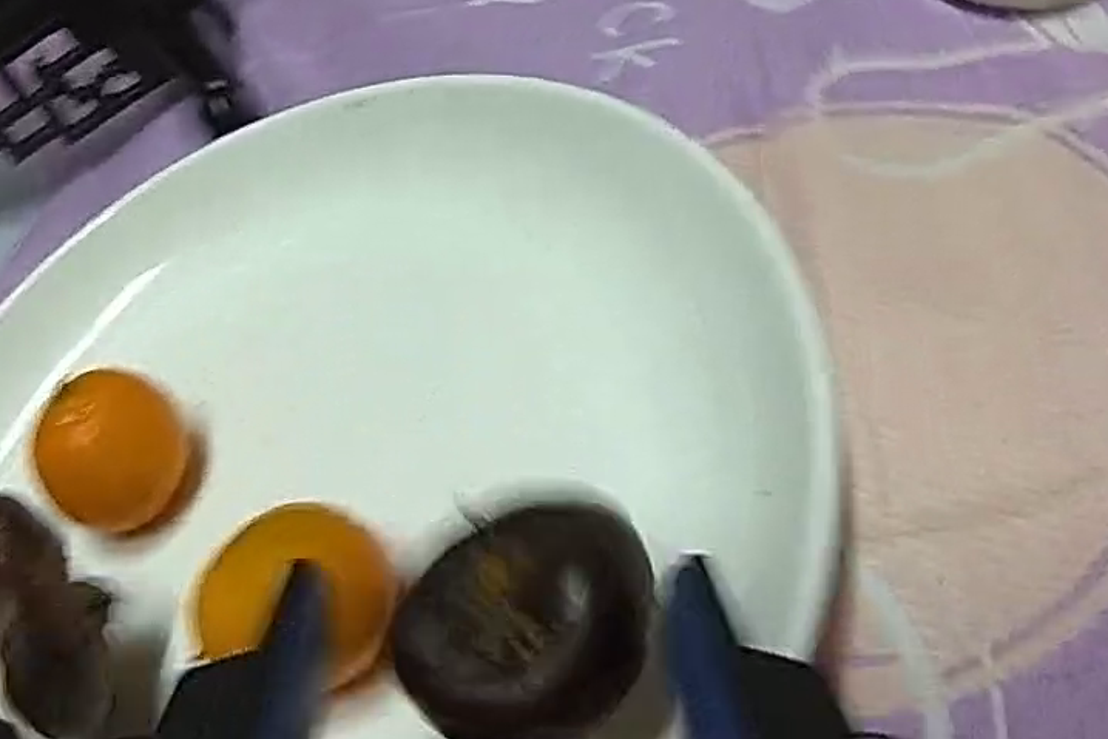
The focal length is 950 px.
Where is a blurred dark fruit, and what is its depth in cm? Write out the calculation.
Location: (523, 624)
Edge pixels: (424, 715), (641, 541)
Size in pixels = √((641 - 424)² + (715 - 541)²) = 278 px
Actual size ≈ 4.4 cm
Depth = focal length · actual size / size in pixels = 950 · 4.4 / 278 = 15.0 cm
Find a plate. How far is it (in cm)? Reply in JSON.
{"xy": [457, 216], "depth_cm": 24.4}
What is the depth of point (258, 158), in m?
0.272
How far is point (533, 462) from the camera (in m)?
0.196
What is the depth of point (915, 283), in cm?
19.3
